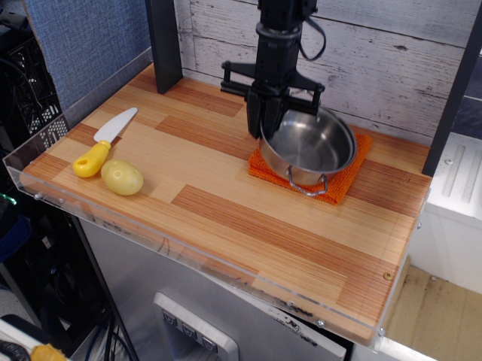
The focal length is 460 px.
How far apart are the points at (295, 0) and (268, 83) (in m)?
0.076
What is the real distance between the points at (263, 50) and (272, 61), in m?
0.013
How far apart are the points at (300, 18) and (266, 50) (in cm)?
3.9
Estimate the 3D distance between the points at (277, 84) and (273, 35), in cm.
4.8
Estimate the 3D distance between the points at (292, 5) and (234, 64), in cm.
8.9
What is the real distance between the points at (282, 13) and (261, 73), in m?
0.059
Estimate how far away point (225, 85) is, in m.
0.453
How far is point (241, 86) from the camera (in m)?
0.450
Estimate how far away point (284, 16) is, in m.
0.386
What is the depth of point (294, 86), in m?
0.421
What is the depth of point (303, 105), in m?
0.433
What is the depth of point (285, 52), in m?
0.404
